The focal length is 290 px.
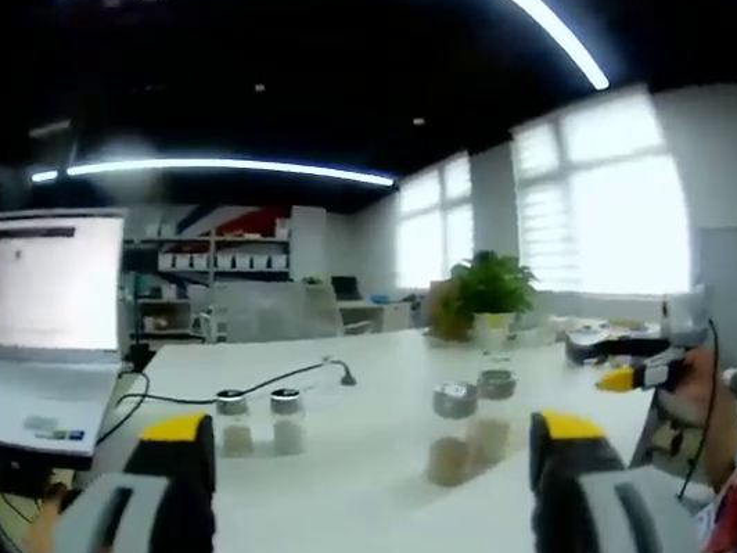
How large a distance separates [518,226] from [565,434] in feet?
9.93

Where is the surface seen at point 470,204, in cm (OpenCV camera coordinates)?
(122.9, -88.3, 329.5)

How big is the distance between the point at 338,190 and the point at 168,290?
3.80m

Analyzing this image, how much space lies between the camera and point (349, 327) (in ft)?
7.61

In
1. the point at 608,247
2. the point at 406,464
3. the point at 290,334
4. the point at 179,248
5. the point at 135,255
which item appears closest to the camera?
the point at 406,464

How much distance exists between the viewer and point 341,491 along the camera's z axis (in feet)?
0.90

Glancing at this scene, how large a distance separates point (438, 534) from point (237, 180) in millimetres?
5633

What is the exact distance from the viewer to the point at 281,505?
0.774ft

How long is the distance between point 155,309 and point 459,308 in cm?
509.5

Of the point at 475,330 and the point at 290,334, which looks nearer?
the point at 475,330

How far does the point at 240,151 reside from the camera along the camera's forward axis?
3.58 m

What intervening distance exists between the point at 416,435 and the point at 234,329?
1312 mm

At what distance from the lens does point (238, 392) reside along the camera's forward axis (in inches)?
14.21

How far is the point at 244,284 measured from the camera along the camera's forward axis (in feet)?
5.07

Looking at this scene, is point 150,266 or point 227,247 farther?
point 227,247

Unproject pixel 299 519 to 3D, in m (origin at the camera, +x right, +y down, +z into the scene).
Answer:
(-0.073, 0.250, 0.216)

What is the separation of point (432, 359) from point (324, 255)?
15.760 feet

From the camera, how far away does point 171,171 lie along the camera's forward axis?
397.8 cm

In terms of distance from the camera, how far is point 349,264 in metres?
5.74

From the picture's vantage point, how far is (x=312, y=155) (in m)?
3.96

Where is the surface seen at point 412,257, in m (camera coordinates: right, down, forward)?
(0.655, -0.294, 4.325)

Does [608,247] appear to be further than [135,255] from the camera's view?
No

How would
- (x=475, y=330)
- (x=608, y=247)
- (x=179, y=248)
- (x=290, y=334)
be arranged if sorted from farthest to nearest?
(x=179, y=248) > (x=608, y=247) > (x=290, y=334) > (x=475, y=330)
